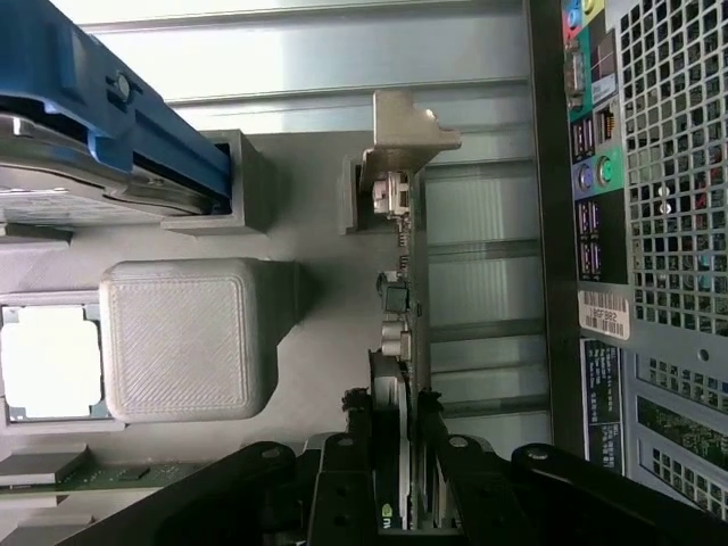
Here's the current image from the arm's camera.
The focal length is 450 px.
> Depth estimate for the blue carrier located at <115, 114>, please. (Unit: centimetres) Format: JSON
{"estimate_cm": 8.8}
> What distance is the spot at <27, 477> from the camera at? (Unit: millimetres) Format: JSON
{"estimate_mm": 196}
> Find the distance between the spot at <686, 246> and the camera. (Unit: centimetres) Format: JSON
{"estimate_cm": 14.1}
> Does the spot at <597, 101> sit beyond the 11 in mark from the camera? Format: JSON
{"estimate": false}
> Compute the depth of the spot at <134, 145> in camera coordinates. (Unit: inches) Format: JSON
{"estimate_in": 3.9}
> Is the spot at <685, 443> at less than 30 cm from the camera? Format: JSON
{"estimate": true}
